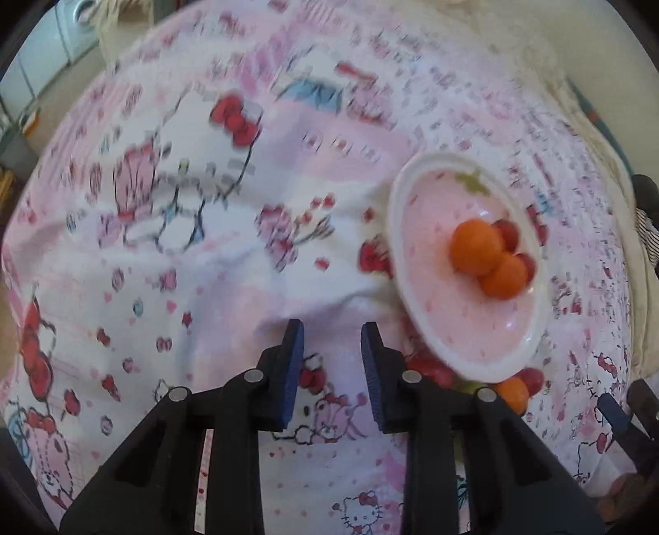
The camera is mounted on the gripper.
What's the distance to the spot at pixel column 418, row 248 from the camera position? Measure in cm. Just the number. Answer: 18.2
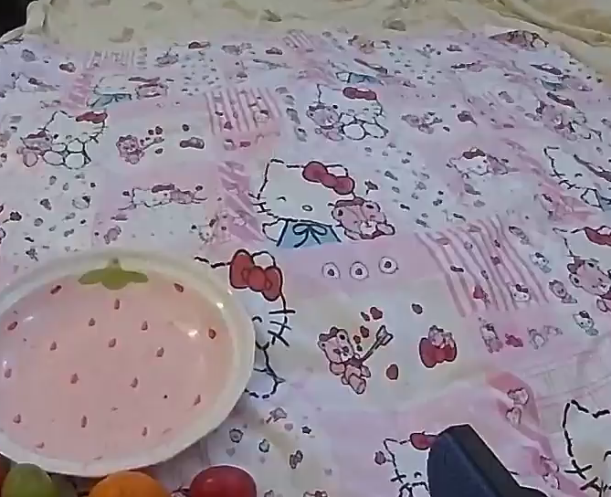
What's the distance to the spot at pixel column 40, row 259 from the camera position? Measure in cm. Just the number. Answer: 40.7
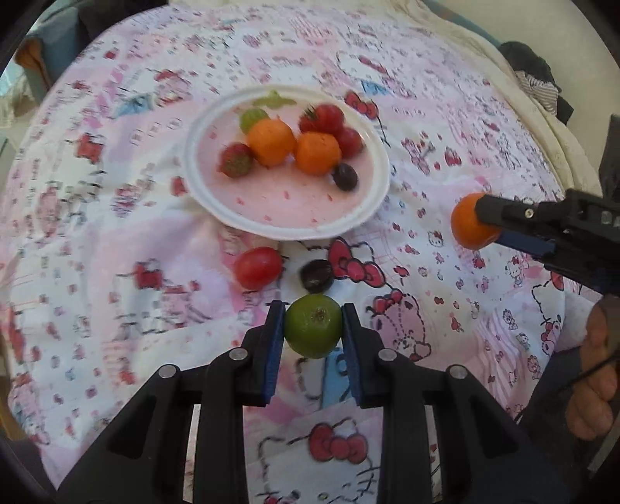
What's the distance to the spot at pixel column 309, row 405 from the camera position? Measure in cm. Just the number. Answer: 12.4
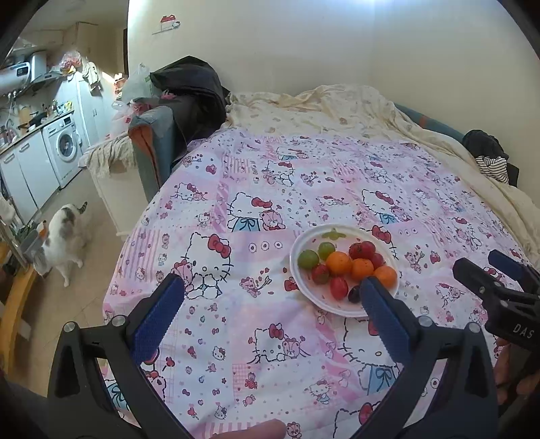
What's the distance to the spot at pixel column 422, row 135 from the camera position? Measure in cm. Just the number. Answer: 87.8
